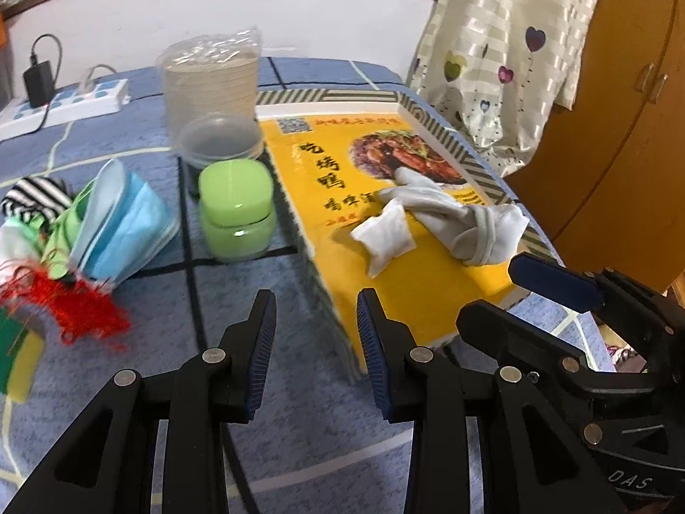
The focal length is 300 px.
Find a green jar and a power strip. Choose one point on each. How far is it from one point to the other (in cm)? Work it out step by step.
Green jar: at (237, 189), depth ≈ 18.8 cm
Power strip: at (95, 105), depth ≈ 32.1 cm
Offset in the image plane ≈ 29.6 cm
Depth offset = 32.1 − 18.8 = 13.3 cm
Distance = √(offset in the image plane² + depth offset²) = √(29.6² + 13.3²) = 32.5 cm
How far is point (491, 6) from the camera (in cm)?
45.9
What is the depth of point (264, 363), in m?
0.090
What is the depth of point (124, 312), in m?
0.154
